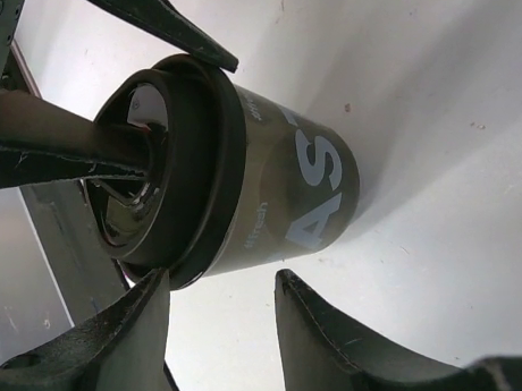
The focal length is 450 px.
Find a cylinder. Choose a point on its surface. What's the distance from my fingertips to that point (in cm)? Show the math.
Where the fingertips would meet: pixel (221, 276), depth ≈ 14.9 cm
Cylinder: pixel (251, 186), depth ≈ 14.9 cm
Forward = object depth - fingertip depth = 14.9 - 14.9 = 0.0 cm
Right of the fingertips ≈ 1.0 cm
Down from the fingertips ≈ -3.0 cm
Straight-line distance = sqrt(forward^2 + right^2 + down^2) = sqrt(0.0^2 + 1.0^2 + (-3.0)^2) = 3.2 cm
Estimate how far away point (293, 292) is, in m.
0.117
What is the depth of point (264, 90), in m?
0.253
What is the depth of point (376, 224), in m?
0.215
